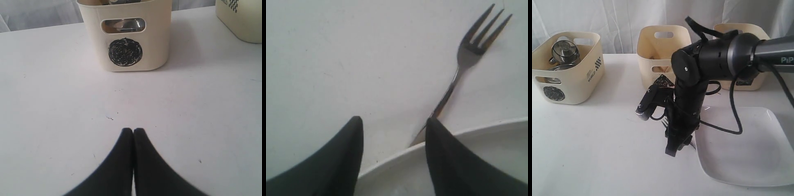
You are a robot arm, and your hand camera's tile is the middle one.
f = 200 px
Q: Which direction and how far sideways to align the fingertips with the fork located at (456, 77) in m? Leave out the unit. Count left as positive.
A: -0.052
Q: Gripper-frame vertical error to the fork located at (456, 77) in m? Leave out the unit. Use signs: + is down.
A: -0.021
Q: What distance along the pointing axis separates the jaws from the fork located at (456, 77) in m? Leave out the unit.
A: 0.062
